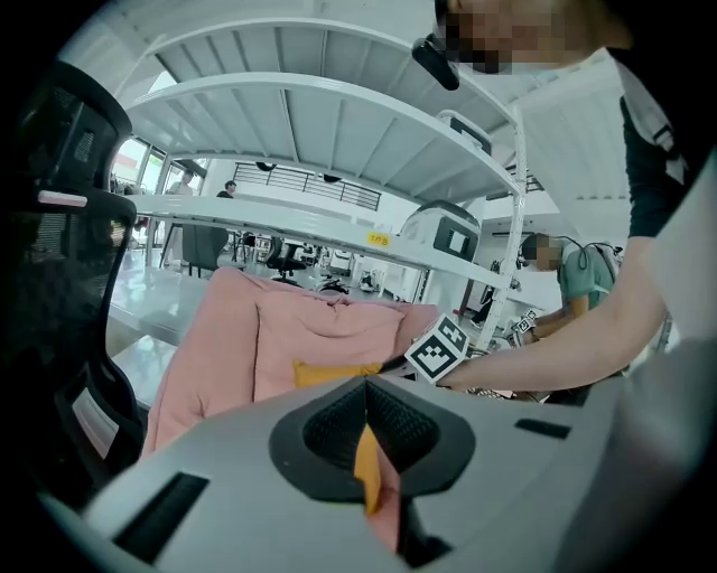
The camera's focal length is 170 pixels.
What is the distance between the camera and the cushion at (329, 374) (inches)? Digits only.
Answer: 12.3
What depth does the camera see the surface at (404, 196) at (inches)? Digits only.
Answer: 38.6
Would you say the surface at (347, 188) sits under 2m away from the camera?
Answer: nope
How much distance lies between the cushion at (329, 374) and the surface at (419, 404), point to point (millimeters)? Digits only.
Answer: 290
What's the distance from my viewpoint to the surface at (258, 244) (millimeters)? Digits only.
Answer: 4169
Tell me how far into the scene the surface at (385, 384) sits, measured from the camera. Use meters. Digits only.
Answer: 0.089
